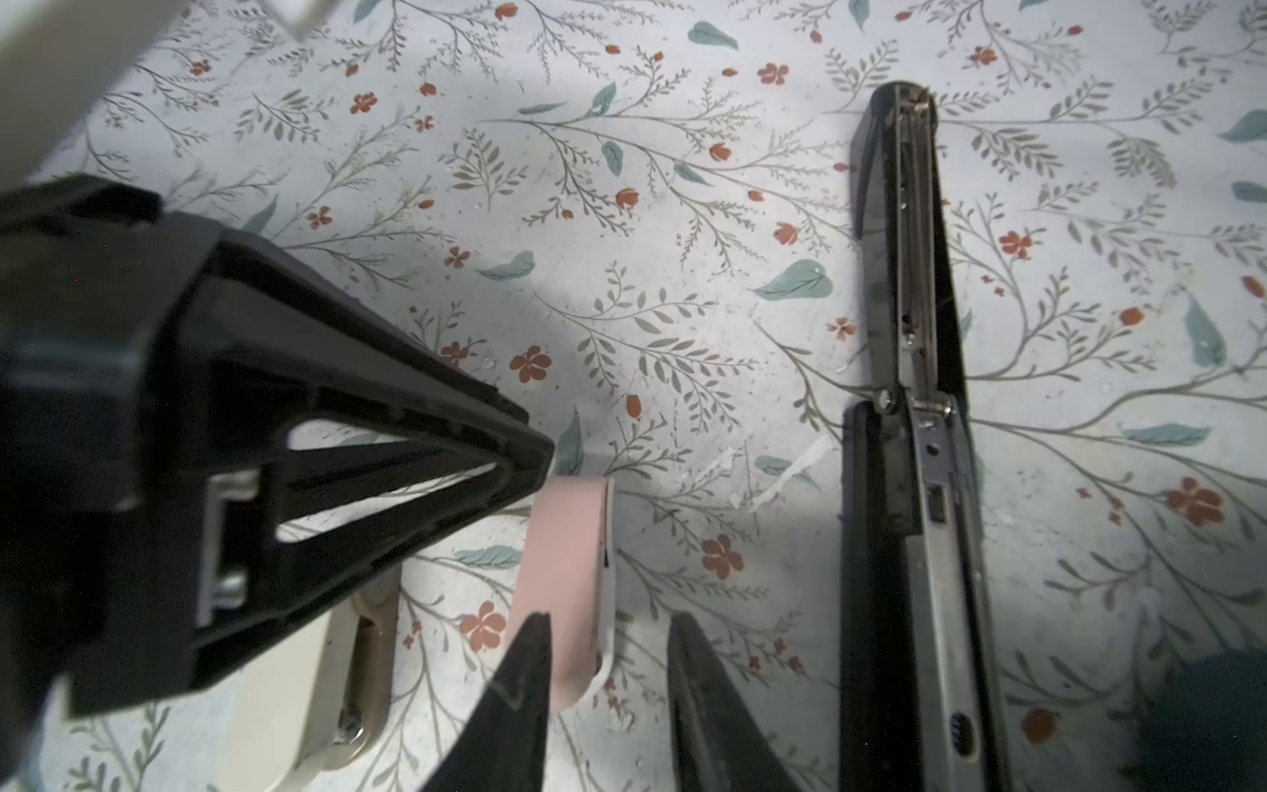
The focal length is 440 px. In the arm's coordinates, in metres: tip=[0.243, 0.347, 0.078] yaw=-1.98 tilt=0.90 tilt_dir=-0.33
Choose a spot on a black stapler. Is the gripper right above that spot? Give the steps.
Black stapler: pixel (911, 480)
Going straight down, the gripper lands at: (620, 627)
Offset right in the image ≈ 0.091 m
Offset up in the image ≈ 0.037 m
Image right, in the arm's axes = (cos(yaw), sin(yaw)) = (cos(-1.98), sin(-1.98)) = (-0.398, -0.917)
Image up, in the arm's axes = (-sin(yaw), cos(yaw)) = (0.917, -0.398)
Move = offset right × image right + offset up × image up = 0.091 × (-0.398, -0.917) + 0.037 × (0.917, -0.398) = (-0.002, -0.098) m
New position = tip + move = (0.243, 0.347) + (-0.002, -0.098) = (0.241, 0.249) m
Distance to move = √((-0.002)² + (-0.098)²) = 0.098 m
Lined up (within 0.02 m)? 0.098 ≥ 0.02, so no
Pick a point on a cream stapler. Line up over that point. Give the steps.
Cream stapler: pixel (294, 685)
Going straight down, the gripper lands at: (620, 627)
Offset right in the image ≈ -0.090 m
Offset up in the image ≈ -0.013 m
Image right, in the arm's axes = (cos(yaw), sin(yaw)) = (cos(-1.98), sin(-1.98)) = (-0.398, -0.917)
Image up, in the arm's axes = (-sin(yaw), cos(yaw)) = (0.917, -0.398)
Move = offset right × image right + offset up × image up = -0.090 × (-0.398, -0.917) + (-0.013) × (0.917, -0.398) = (0.024, 0.088) m
New position = tip + move = (0.243, 0.347) + (0.024, 0.088) = (0.267, 0.435) m
Distance to move = √(0.024² + 0.088²) = 0.091 m
Lined up already (within 0.02 m)? 0.091 ≥ 0.02, so no
